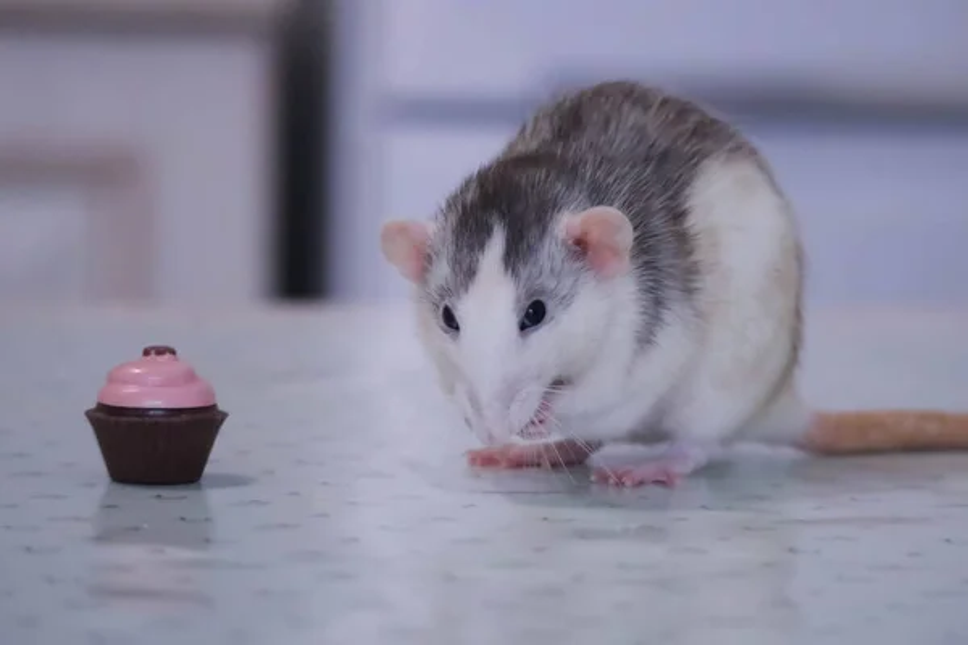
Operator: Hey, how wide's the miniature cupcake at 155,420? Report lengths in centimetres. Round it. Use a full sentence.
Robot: The span of the miniature cupcake at 155,420 from edge to edge is 3 centimetres.
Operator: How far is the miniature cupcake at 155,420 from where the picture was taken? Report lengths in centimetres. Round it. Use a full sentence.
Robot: From the viewpoint of this photo, the miniature cupcake at 155,420 is 55 centimetres away.
